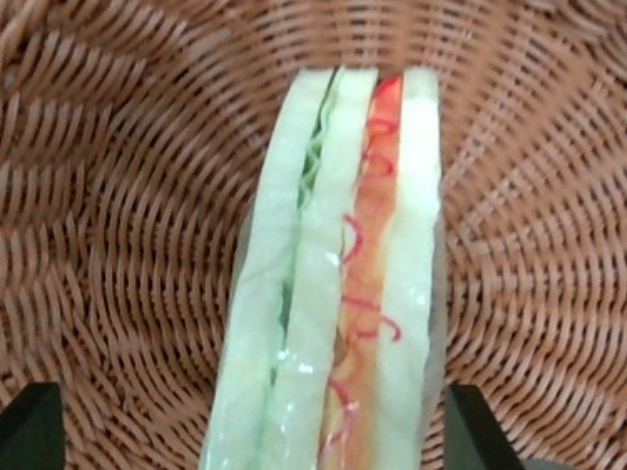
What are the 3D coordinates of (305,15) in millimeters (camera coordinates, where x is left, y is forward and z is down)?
(3, 217, -75)

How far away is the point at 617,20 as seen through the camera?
20.0 cm

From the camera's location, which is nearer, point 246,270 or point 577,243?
point 246,270

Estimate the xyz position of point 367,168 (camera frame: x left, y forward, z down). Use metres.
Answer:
(-0.015, 0.179, -0.019)

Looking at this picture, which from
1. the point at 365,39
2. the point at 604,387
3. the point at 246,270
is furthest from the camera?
the point at 604,387

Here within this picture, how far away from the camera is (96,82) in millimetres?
215

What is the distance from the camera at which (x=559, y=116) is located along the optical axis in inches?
8.60

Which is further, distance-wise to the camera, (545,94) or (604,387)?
(604,387)

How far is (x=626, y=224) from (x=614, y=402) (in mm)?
68

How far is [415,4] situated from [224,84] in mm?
71

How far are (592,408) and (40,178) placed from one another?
216mm

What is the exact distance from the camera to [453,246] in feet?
0.76

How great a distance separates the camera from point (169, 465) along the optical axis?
0.851 ft

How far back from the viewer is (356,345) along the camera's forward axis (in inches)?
6.09

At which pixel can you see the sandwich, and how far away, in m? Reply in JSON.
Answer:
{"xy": [336, 328], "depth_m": 0.156}

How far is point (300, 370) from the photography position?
0.494ft

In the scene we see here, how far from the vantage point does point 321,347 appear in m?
0.15

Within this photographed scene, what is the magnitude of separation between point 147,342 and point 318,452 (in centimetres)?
12.6
